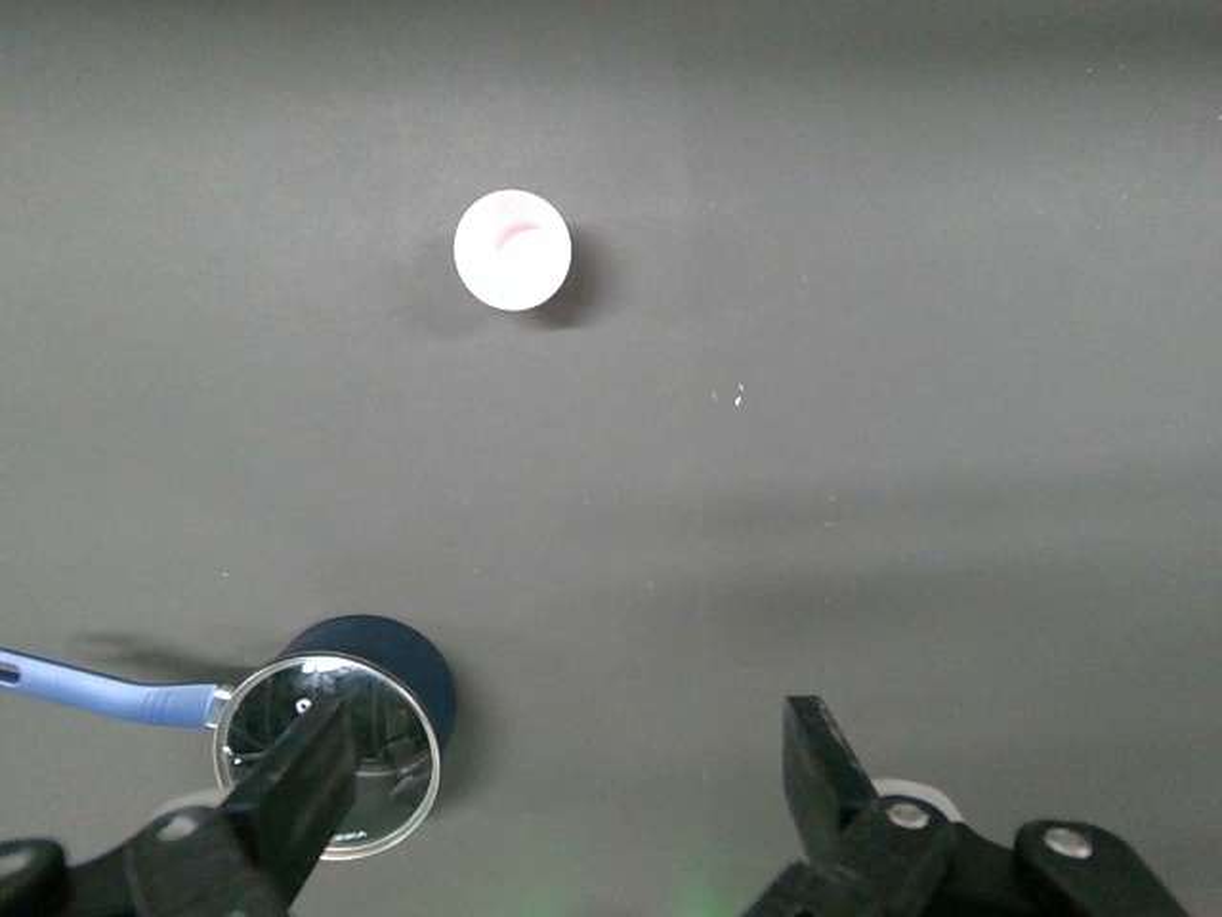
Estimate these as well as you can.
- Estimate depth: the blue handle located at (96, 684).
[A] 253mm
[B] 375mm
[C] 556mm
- [C] 556mm
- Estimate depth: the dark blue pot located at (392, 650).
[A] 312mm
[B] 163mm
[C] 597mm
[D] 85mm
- [C] 597mm
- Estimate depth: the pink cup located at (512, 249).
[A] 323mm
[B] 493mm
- [B] 493mm
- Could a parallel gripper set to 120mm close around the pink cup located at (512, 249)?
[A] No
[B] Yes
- [B] Yes
